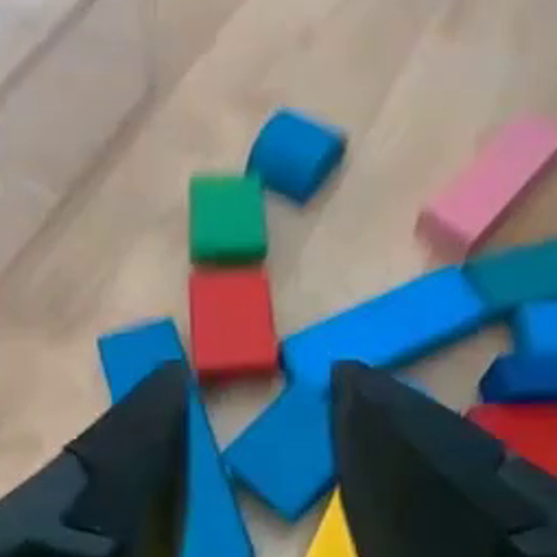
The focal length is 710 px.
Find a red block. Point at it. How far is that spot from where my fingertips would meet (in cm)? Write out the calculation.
Where the fingertips would meet: pixel (252, 404), depth ≈ 11.0 cm
Red block: pixel (232, 309), depth ≈ 25.4 cm
Forward = object depth - fingertip depth = 25.4 - 11.0 = 14.4 cm
Right of the fingertips ≈ 0.6 cm
Down from the fingertips ≈ -0.9 cm
Distance = √(forward² + right² + down²) = √(14.4² + 0.6² + (-0.9)²) = 14.4 cm
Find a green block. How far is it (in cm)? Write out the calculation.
Pixel: (228, 232)
Opposite edges: (191, 219), (263, 219)
Size in the image = 263 - 191 = 72 px
Actual size ≈ 2.8 cm
Distance from the camera = focal length · actual size / size in the image = 710 · 2.8 / 72 = 27.6 cm
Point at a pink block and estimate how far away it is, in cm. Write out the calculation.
Pixel: (459, 217)
Opposite edges: (471, 162), (512, 202)
Size in the image = √((512 - 471)² + (202 - 162)²) = 57 px
Actual size ≈ 2.3 cm
Distance from the camera = focal length · actual size / size in the image = 710 · 2.3 / 57 = 28.6 cm
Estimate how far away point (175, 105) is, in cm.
33.8
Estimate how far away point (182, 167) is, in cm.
31.8
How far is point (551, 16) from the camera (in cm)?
35.8
